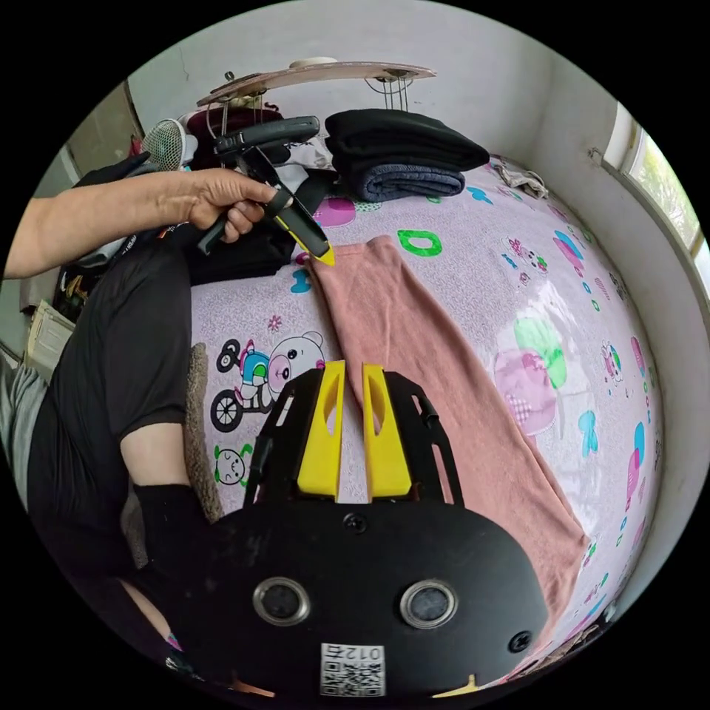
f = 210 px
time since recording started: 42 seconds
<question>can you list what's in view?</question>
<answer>there's a pink garment, a stack of folded dark fabric, a cartoon-patterned bed cover, a small table, a fan, a window, and a person holding a black and yellow tool.</answer>
<question>How far are the pants @ (444, 385) and the spot at (391, 191) from each other?</question>
<answer>Around 0.463 m.</answer>
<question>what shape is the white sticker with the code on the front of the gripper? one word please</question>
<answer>square</answer>
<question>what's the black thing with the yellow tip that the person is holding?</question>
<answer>it's a hand-held gripper tool.</answer>
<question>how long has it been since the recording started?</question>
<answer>42 seconds</answer>
<question>Would the spot at (279, 350) be farther from the viewpoint than the spot at (328, 181)? Yes or no?</question>
<answer>no</answer>
